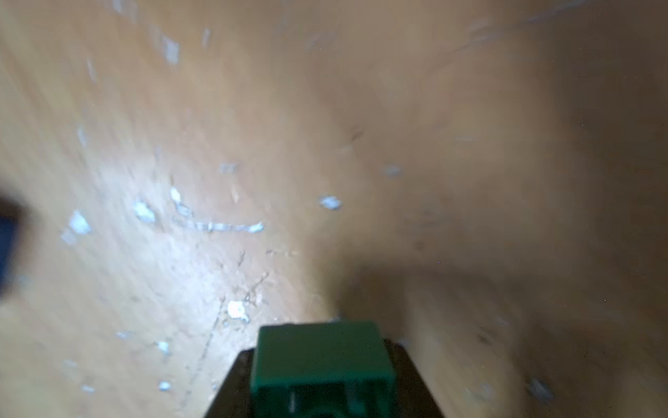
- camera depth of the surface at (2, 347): 14 cm.
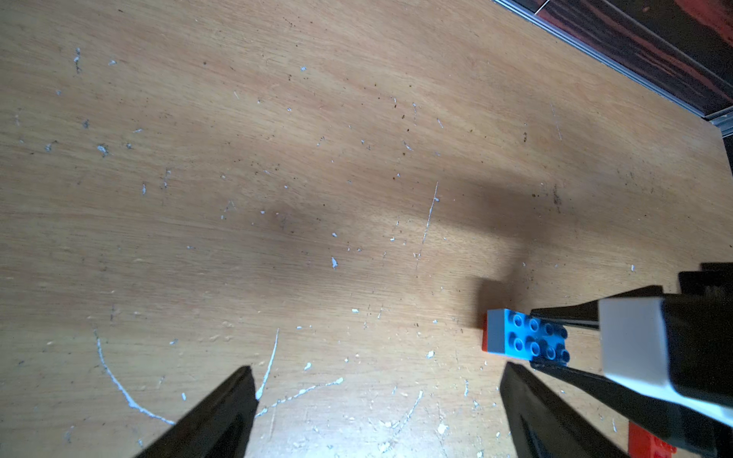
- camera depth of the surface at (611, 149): 37 cm.
